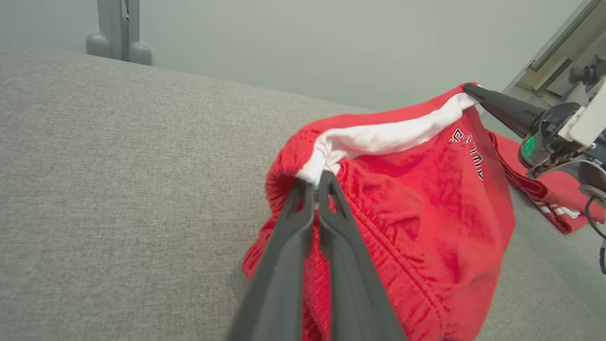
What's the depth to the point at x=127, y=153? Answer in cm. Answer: 17.5 centimetres
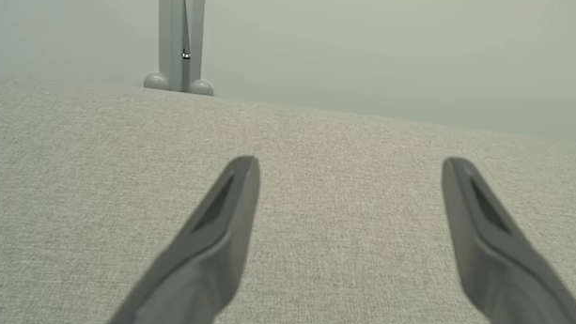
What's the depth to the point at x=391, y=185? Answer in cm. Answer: 35.0 centimetres
